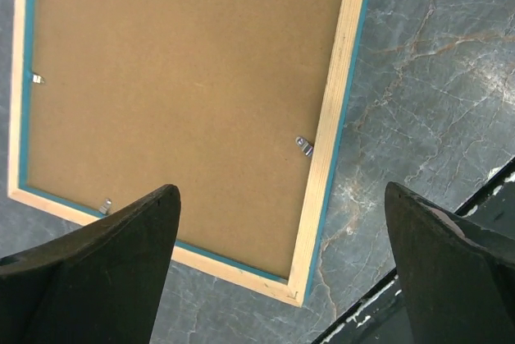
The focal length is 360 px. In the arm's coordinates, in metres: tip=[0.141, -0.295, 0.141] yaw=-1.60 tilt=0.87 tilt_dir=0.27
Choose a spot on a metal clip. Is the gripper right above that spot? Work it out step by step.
Metal clip: pixel (307, 149)
Where the gripper would land: (338, 161)
Gap right in the image: about -0.024 m
Gap up in the image: about 0.009 m
Image right, in the arm's axes = (cos(yaw), sin(yaw)) = (cos(-1.60), sin(-1.60)) = (-0.029, -1.000)
Image up, in the arm's axes = (-sin(yaw), cos(yaw)) = (1.000, -0.029)
Move = gap right * image right + gap up * image up = -0.024 * (-0.029, -1.000) + 0.009 * (1.000, -0.029) = (0.010, 0.024) m
Goal = tip + move = (0.141, -0.295) + (0.010, 0.024) = (0.151, -0.271) m
Distance to move = sqrt(0.010^2 + 0.024^2) = 0.026 m
Lined up (within 0.02 m)? 0.026 >= 0.02, so no
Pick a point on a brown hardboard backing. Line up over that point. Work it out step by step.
Brown hardboard backing: pixel (184, 36)
Where the gripper would land: (338, 161)
Gap right in the image: about -0.134 m
Gap up in the image: about 0.105 m
Image right, in the arm's axes = (cos(yaw), sin(yaw)) = (cos(-1.60), sin(-1.60)) = (-0.029, -1.000)
Image up, in the arm's axes = (-sin(yaw), cos(yaw)) = (1.000, -0.029)
Move = gap right * image right + gap up * image up = -0.134 * (-0.029, -1.000) + 0.105 * (1.000, -0.029) = (0.109, 0.131) m
Goal = tip + move = (0.141, -0.295) + (0.109, 0.131) = (0.250, -0.164) m
Distance to move = sqrt(0.109^2 + 0.131^2) = 0.170 m
Lined up before moving (within 0.02 m)? 0.170 >= 0.02, so no
